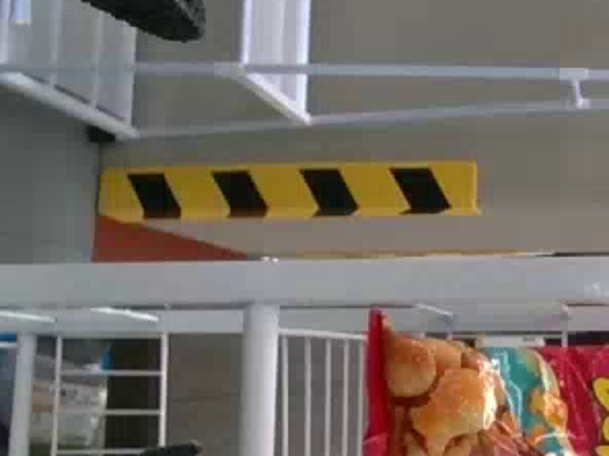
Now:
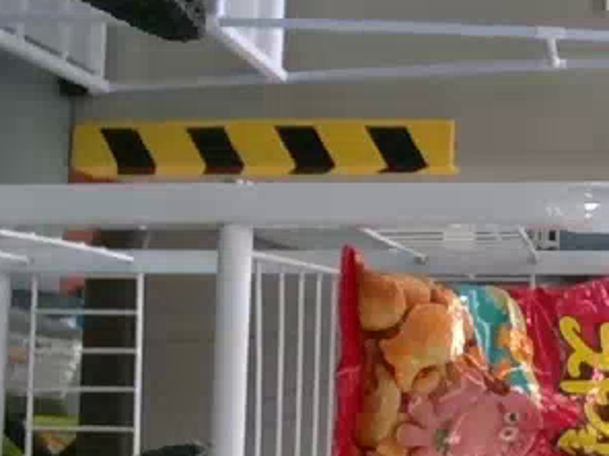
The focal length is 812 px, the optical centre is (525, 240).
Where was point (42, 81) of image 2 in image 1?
[72, 129]
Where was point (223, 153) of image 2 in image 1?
[247, 196]
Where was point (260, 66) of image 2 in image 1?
[284, 110]
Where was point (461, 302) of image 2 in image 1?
[493, 366]
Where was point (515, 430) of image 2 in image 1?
out of view
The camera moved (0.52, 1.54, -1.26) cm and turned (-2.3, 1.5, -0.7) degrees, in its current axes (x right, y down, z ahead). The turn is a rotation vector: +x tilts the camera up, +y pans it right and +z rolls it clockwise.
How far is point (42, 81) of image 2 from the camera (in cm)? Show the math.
Same point in image 1: (72, 129)
Lens distortion: too large to triangulate
Depth ~ 156.4 cm
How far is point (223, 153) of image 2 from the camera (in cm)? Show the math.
Same point in image 1: (247, 196)
Lens distortion: small
Corrected for the turn = (247, 196) rotated by (2.3, -1.5, 0.7) degrees = (223, 159)
Disparity in y = 159 - 153 = 6 px, too small to triangulate
Depth ~ 162.6 cm
